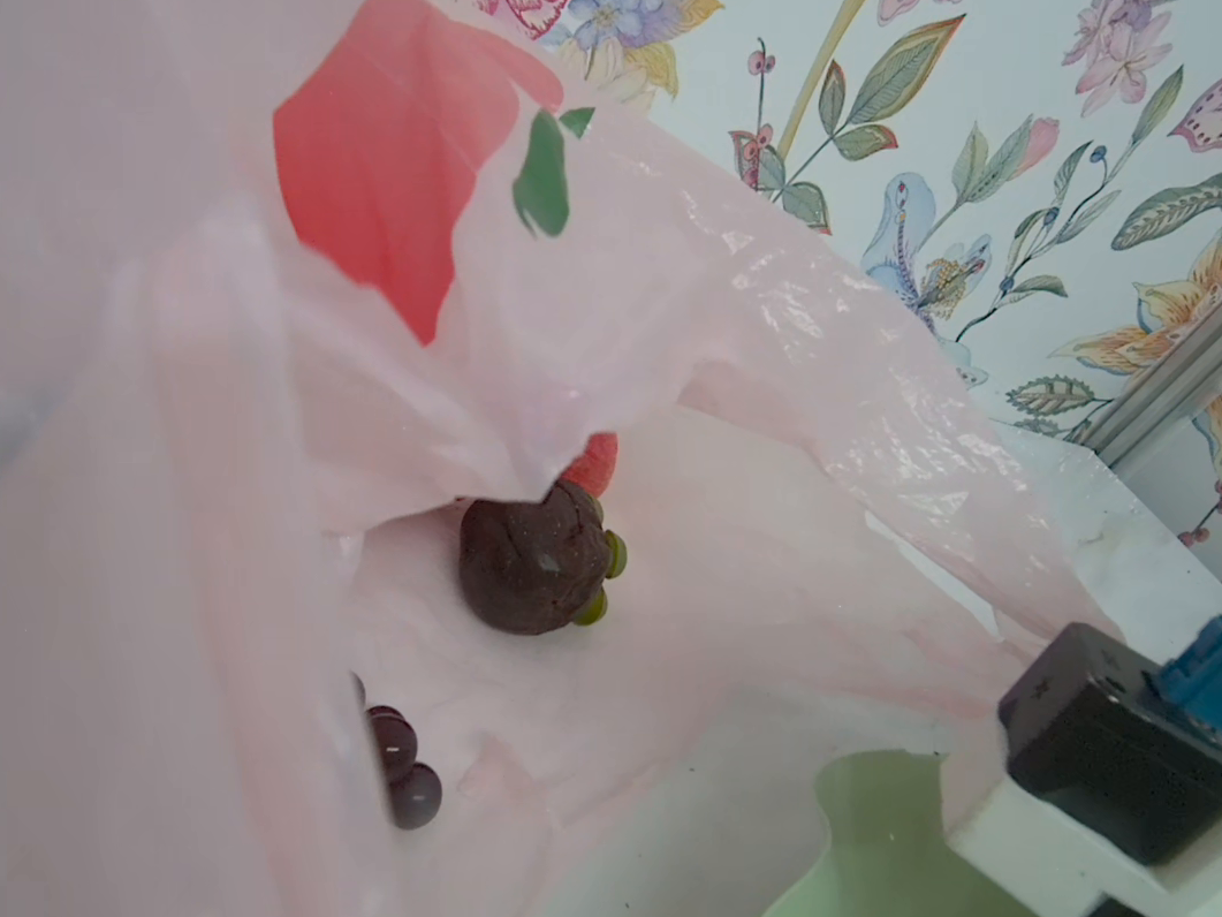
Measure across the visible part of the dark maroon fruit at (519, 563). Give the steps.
True span ≈ 5.6 cm
Edges: (460, 578), (607, 543)
Span in pixels = √((607 - 460)² + (578 - 543)²) = 151 px
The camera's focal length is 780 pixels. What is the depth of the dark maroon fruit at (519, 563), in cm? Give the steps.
Depth = focal length · true span / span in pixels = 780 · 5.6 / 151 = 28.9 cm
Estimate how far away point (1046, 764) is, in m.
0.144
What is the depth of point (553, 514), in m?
0.284
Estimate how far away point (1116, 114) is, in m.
0.582
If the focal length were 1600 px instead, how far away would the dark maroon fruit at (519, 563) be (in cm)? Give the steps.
Depth = focal length · true span / span in pixels = 1600 · 5.6 / 151 = 59.3 cm
